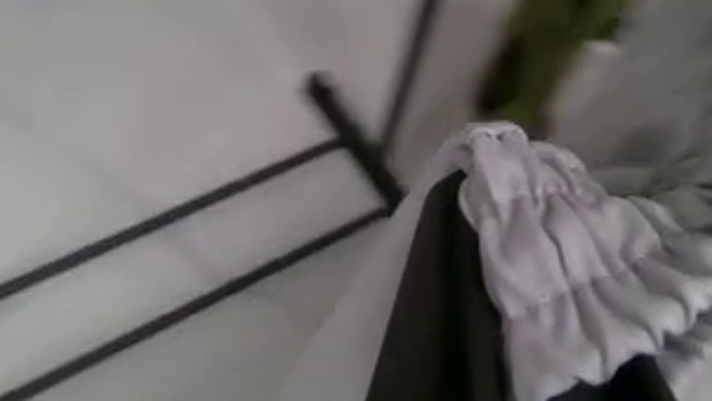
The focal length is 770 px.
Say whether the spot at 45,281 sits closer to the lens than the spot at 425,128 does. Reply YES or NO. YES
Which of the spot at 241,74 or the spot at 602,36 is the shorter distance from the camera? spot at 602,36
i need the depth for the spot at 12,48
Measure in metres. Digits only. 1.27
